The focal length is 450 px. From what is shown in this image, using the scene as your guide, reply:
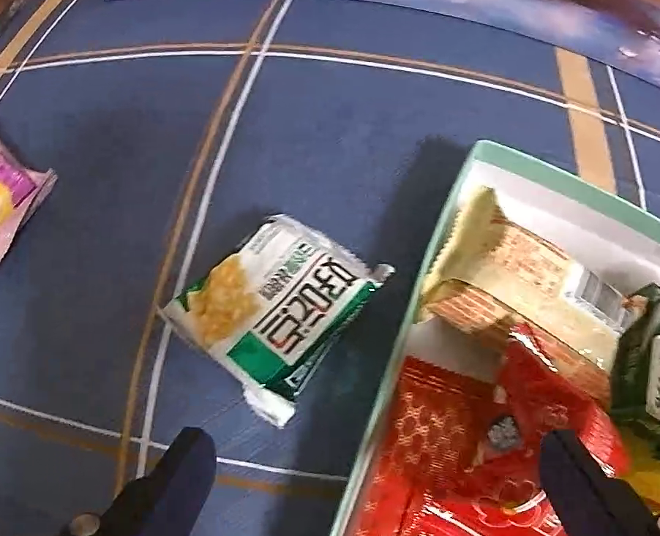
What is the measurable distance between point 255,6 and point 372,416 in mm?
276

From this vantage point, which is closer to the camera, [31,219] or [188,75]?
[31,219]

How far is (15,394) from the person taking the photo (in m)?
0.172

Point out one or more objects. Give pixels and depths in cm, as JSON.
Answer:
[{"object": "checked blue tablecloth", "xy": [83, 116], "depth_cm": 23.7}, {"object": "box", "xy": [592, 195], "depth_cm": 18.5}]

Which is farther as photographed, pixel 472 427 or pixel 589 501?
pixel 472 427

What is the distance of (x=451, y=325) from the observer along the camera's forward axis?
18.0cm

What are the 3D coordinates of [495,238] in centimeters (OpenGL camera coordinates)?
(6.2, 1.2, -16.1)

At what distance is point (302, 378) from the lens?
0.165 metres

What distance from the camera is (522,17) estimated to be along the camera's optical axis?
10.11 inches

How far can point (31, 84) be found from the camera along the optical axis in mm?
254

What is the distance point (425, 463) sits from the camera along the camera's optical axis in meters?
0.154

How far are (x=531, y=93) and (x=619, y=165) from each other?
7.1 centimetres

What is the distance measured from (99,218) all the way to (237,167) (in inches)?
2.99

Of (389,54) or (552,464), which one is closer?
(552,464)

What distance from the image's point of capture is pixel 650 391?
13.9 cm

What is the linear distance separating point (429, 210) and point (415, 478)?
122mm

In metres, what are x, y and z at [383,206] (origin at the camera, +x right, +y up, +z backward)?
(0.025, 0.029, -0.210)

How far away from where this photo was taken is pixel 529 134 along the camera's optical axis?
23.1cm
